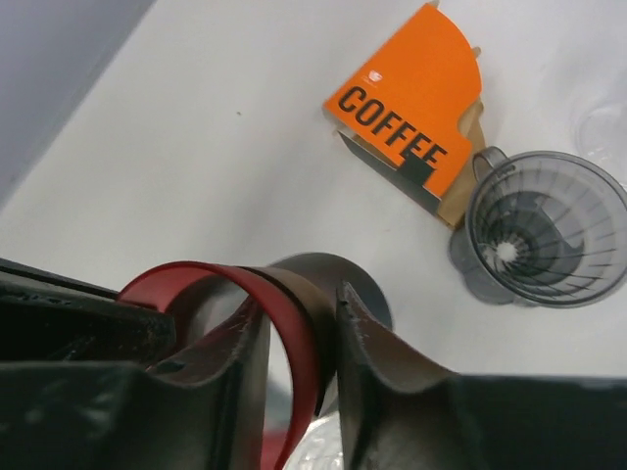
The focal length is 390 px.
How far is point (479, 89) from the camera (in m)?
0.298
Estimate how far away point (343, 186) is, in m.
0.359
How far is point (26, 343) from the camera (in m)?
0.092
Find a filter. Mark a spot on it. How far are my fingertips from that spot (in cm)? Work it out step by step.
Where the fingertips would meet: pixel (303, 290), depth: about 14.9 cm
Filter: pixel (543, 237), depth: about 30.0 cm
Forward = object depth - fingertip depth = 30.0 - 14.9 = 15.1 cm
Right of the fingertips: about 18.5 cm
Down from the fingertips: about -2.1 cm
Straight-line distance = sqrt(forward^2 + right^2 + down^2) = sqrt(15.1^2 + 18.5^2 + (-2.1)^2) = 24.0 cm
